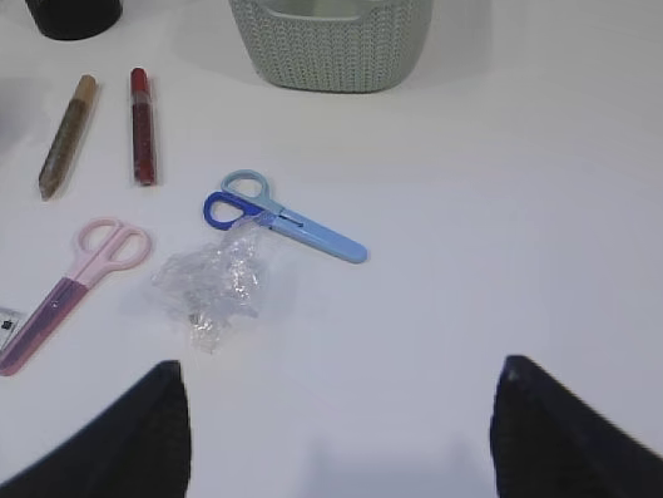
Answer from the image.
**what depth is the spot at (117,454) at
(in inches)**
About 3.4 inches from the camera.

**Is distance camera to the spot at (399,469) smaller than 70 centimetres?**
Yes

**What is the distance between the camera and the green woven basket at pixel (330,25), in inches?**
That's 17.4 inches.

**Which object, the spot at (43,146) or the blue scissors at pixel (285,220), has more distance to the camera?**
The spot at (43,146) is more distant.

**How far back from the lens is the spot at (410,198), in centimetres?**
Depth: 43.6 centimetres.

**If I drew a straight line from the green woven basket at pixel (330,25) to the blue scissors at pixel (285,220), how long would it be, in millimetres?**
I get 145 millimetres.

